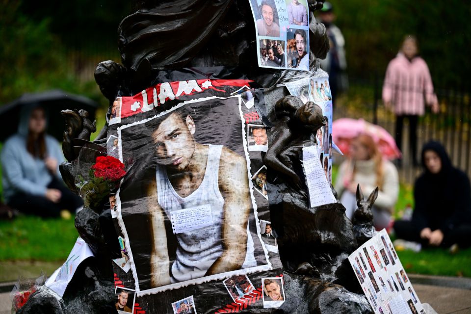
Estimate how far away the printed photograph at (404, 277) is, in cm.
910.9
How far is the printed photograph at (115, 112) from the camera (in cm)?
841.4
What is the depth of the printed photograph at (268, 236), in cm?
772.7
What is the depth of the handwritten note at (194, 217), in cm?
756.6
